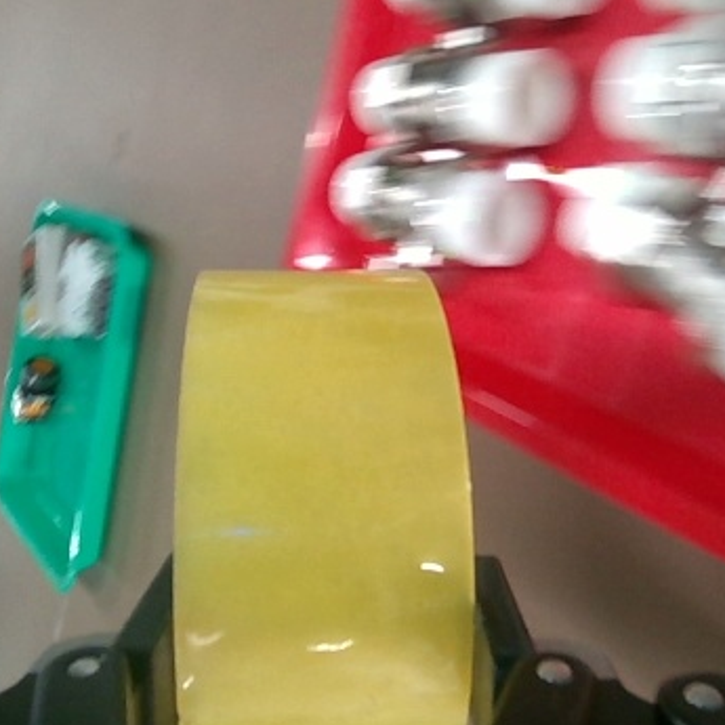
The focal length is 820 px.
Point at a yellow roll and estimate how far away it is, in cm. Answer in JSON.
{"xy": [320, 499], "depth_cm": 11.7}
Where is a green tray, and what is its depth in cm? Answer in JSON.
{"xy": [55, 473], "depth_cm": 81.9}
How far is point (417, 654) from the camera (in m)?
0.12
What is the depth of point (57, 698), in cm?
10.8
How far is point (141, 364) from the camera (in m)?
0.69
